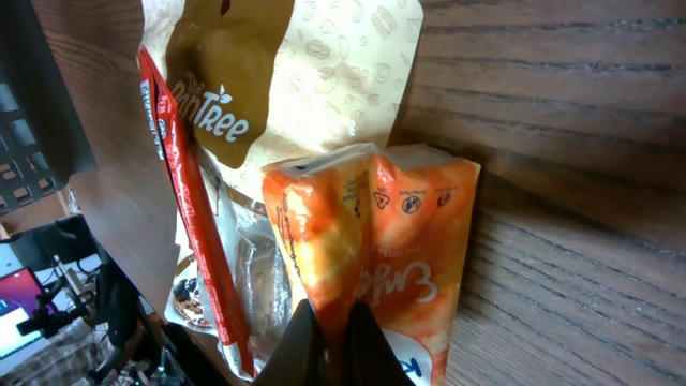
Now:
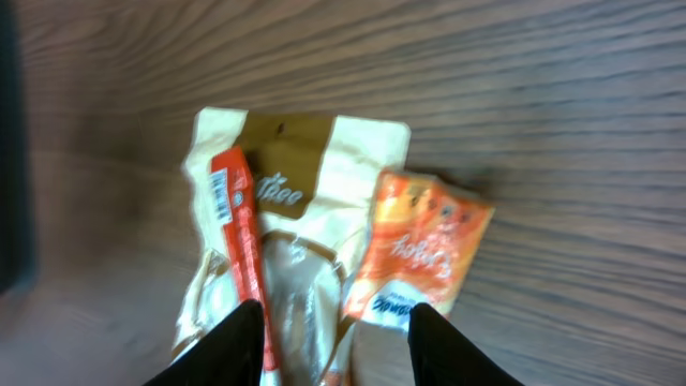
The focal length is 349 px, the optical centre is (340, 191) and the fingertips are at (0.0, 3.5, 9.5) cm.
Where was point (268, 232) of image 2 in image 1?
[214, 175]
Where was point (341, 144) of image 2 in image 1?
[302, 40]
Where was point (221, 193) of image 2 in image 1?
[148, 116]
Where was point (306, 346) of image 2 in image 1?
[275, 314]
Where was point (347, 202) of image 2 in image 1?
[304, 147]
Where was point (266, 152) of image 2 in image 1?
[206, 50]
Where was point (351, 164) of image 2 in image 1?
[314, 79]
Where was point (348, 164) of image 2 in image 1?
[311, 79]
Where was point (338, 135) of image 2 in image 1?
[298, 23]
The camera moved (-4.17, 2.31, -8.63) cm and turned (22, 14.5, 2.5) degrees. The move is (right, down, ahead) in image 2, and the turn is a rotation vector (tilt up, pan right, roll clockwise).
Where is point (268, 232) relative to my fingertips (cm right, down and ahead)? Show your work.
Match in image 1: (214, 175)
Lens distortion: small
With the camera's turn undone = (214, 175) rotated by (-22, -14.5, -2.5) degrees = (90, 332)
Shift in x = 90 − 268 = -178 px
Pixels from centre = 90 − 340 = -250 px
Depth = (focal length × move right − pixels from centre × move ahead) ÷ shift = (349 × (-4.17) − (-250) × (-8.63)) ÷ (-178) = (-1455.33 − 2157.5) ÷ (-178) = -3612.83 ÷ (-178) = 20.3 cm
Right of the camera = (x − centre x) × depth ÷ focal length = (268 − 340) × 20.3 ÷ 349 = -4.2 cm
Down from the camera = (y − centre y) × depth ÷ focal length = (232 − 191) × 20.3 ÷ 349 = 2.4 cm
Offset = (right, down, depth) − fingertips = (-4.2, 2.4, 20.3) − (0.0, 3.5, 9.5) = (-4.2, -1.1, 10.8) cm
Is that point where the fingertips would close? no
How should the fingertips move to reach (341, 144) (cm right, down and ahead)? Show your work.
Match in image 1: (302, 40)
Lens distortion: small
With the camera's turn undone = (302, 40) rotated by (-22, -14.5, -2.5) degrees = (211, 182)
Shift in x = 211 − 341 = -130 px
Pixels from centre = 211 − 340 = -129 px
Depth = (focal length × move right − pixels from centre × move ahead) ÷ shift = (349 × (-4.17) − (-129) × (-8.63)) ÷ (-130) = (-1455.33 − 1113.27) ÷ (-130) = -2568.6 ÷ (-130) = 19.8 cm
Right of the camera = (x − centre x) × depth ÷ focal length = (341 − 340) × 19.8 ÷ 349 = 0.1 cm
Down from the camera = (y − centre y) × depth ÷ focal length = (144 − 191) × 19.8 ÷ 349 = -2.7 cm
Offset = (right, down, depth) − fingertips = (0.1, -2.7, 19.8) − (0.0, 3.5, 9.5) = (0.1, -6.2, 10.3) cm
Is that point where the fingertips would close? no
